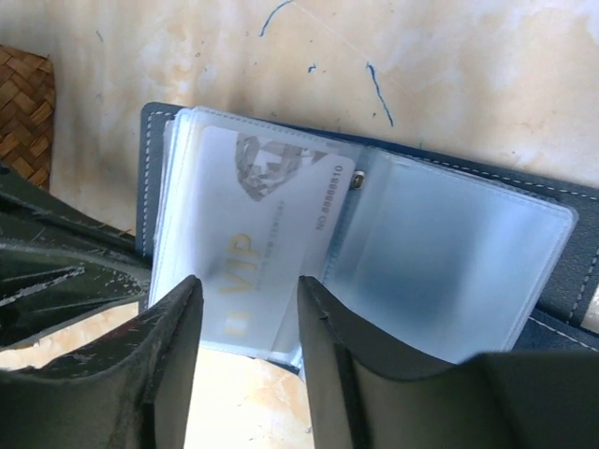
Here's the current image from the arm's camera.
Query: Less than 0.13m from the camera: is that where pixel x=96, y=25 is? Answer yes or no.
Result: no
Query: Less than 0.2m from the camera: is that where pixel x=518, y=127 is? Answer yes or no.
Result: yes
Query: Less than 0.3m from the camera: is that where pixel x=65, y=180 is? Answer yes or no.
Result: yes
Query: Less than 0.06m from the camera: is that where pixel x=559, y=84 is? Answer yes or no.
Result: no
Query: Less than 0.2m from the camera: is that where pixel x=440, y=52 is? Answer yes or no.
Result: yes
Query: Less than 0.28m from the camera: is that where pixel x=281, y=202 is? Answer yes or no.
Result: yes
